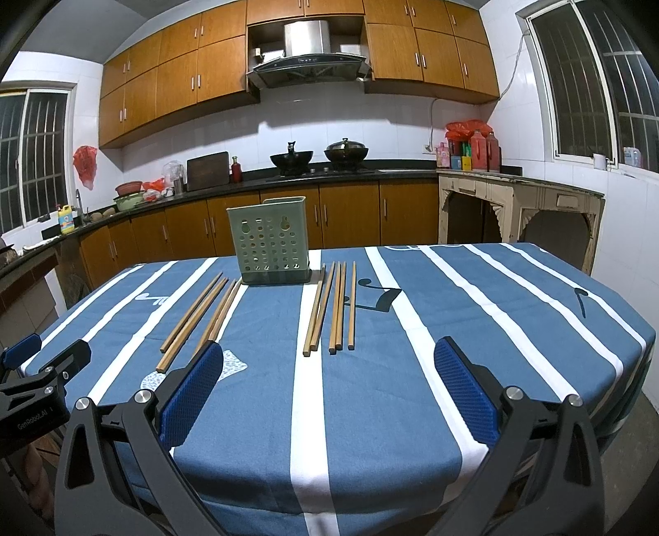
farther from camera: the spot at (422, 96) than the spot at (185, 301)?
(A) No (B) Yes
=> B
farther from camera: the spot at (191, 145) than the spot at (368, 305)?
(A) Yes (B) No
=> A
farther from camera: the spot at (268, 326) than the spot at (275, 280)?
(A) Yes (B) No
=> B
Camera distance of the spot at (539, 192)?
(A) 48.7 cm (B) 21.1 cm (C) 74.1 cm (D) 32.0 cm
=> C
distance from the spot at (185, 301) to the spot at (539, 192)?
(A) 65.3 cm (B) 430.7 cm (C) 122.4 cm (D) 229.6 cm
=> C
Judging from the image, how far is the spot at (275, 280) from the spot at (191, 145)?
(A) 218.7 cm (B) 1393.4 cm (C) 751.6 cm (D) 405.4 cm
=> A
